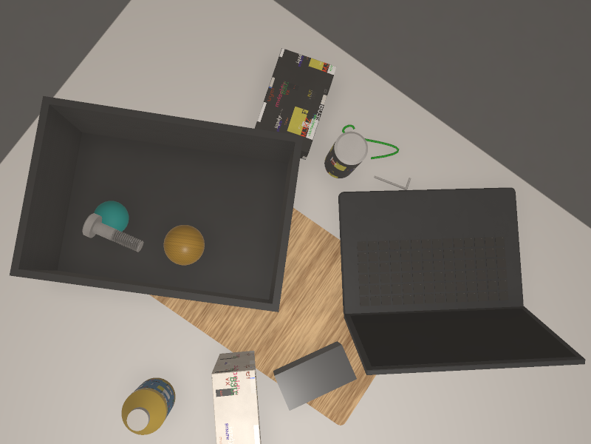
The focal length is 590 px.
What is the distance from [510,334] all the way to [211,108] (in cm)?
62.5

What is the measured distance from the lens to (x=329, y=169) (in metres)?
1.01

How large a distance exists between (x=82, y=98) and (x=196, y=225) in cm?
29.7

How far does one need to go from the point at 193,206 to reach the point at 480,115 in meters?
1.32

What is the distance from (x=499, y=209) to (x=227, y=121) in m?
0.51

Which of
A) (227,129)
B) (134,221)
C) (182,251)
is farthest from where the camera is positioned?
(134,221)

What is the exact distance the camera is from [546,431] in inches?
40.67

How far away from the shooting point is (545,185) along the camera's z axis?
79.13 inches

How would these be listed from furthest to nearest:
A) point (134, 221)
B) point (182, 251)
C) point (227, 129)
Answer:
1. point (134, 221)
2. point (182, 251)
3. point (227, 129)

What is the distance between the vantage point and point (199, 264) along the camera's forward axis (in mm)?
1012

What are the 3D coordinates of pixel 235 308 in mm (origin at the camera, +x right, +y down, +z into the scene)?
(-103, 149, 1013)

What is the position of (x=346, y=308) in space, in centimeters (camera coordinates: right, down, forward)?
(8.8, 14.8, 101.5)

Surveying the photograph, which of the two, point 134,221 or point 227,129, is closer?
point 227,129

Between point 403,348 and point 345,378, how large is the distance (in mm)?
127

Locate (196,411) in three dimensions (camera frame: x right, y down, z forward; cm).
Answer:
(-16.7, 31.8, 99.3)

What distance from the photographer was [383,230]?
1.03 metres

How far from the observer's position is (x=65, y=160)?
3.134 ft

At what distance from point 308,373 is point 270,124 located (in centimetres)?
41.2

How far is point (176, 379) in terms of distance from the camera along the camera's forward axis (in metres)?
0.99

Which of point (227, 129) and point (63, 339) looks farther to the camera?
point (63, 339)

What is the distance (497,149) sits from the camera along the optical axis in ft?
6.59

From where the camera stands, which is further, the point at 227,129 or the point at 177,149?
the point at 177,149

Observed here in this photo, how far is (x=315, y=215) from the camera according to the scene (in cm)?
103.9
